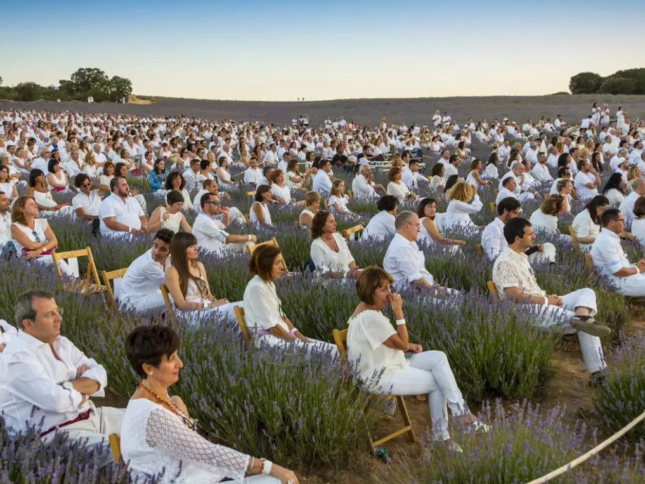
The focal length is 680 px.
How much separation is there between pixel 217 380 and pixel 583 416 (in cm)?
230

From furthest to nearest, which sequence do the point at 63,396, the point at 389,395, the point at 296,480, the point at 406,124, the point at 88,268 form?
the point at 406,124, the point at 88,268, the point at 389,395, the point at 63,396, the point at 296,480

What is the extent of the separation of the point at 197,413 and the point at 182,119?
1800 inches

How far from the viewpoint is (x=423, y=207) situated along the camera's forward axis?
292 inches

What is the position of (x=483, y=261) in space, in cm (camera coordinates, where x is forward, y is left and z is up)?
(672, -159, -19)

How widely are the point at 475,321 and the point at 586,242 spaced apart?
345 centimetres

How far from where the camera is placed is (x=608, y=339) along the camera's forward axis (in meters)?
5.44

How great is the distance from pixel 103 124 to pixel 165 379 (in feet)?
123

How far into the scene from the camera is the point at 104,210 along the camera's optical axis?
817 centimetres

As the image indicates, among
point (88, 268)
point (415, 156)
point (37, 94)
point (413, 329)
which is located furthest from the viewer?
point (37, 94)

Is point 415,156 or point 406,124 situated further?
point 406,124

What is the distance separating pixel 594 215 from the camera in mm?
7414

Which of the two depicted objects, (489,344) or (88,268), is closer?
(489,344)

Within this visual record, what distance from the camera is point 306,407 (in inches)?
135

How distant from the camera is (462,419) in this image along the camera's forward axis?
11.0 ft

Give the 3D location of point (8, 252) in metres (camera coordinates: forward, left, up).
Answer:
(6.47, 3.01, -0.10)

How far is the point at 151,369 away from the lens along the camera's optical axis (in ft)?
8.36

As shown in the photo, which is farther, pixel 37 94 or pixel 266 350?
pixel 37 94

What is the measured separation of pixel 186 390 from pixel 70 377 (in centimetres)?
76

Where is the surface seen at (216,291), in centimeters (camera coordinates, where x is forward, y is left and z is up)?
(605, 95, -45)

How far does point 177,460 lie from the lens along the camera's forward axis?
2.48 metres

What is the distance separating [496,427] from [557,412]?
1.91 ft

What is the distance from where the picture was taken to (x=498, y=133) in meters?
28.9
